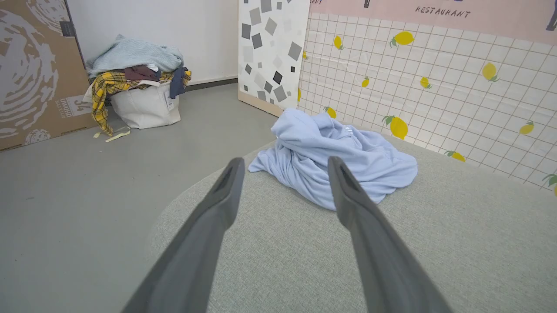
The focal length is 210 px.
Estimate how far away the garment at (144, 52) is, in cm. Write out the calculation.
Physical size ≈ 40.6 cm
Edges: (97, 56), (179, 50)
Size in pixels = √((179 - 97)² + (56 - 50)²) = 82 px
Depth = focal length × physical size / size in pixels = 210 × 40.6 / 82 = 104.0 cm
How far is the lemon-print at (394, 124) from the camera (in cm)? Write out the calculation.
Physical size ≈ 12.1 cm
Edges: (386, 115), (405, 135)
Size in pixels = √((405 - 386)² + (135 - 115)²) = 28 px
Depth = focal length × physical size / size in pixels = 210 × 12.1 / 28 = 90.8 cm
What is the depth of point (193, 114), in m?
1.414
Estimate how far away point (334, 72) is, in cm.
106.2
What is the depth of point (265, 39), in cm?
125.6
